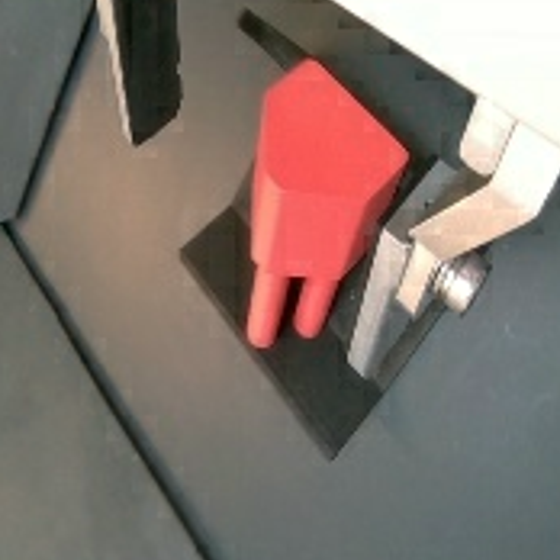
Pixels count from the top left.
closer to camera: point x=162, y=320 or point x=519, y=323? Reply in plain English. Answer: Point x=519, y=323 is nearer.
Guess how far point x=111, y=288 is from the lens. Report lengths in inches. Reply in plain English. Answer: Roughly 14.0 inches from the viewpoint.
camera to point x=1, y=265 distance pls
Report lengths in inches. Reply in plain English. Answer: It's 15.1 inches away.
